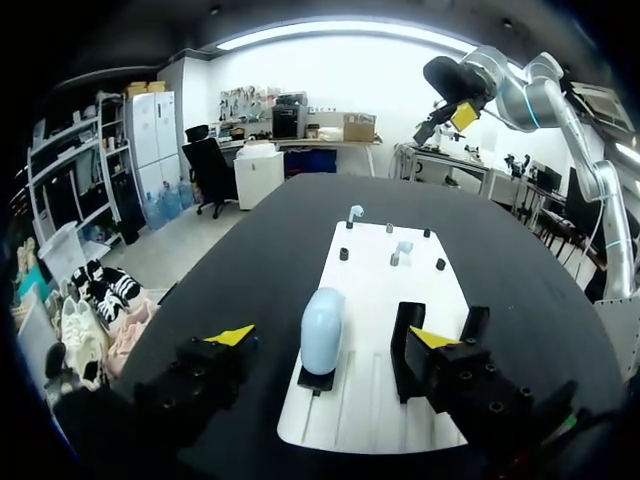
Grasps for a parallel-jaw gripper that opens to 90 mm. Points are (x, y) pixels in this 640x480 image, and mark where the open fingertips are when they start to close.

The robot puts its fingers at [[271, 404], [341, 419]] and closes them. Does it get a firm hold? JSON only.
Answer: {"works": false, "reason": "misses"}

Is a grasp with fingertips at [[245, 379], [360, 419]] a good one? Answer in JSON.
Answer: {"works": false, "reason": "misses"}

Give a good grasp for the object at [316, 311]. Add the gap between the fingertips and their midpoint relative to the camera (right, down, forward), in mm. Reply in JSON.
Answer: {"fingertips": [[289, 339], [359, 349]], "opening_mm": 46, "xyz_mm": [-7, 60, 126]}

